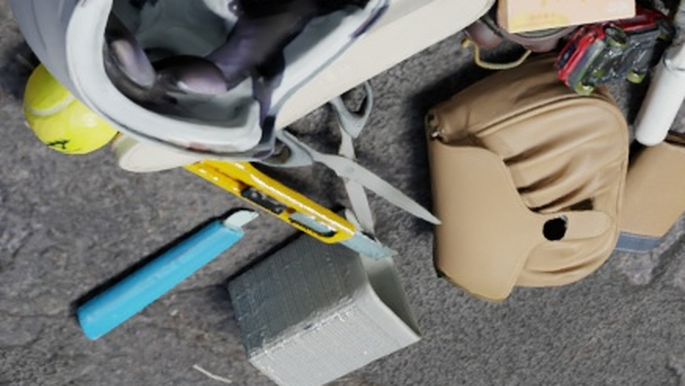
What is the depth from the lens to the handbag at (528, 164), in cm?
106.8
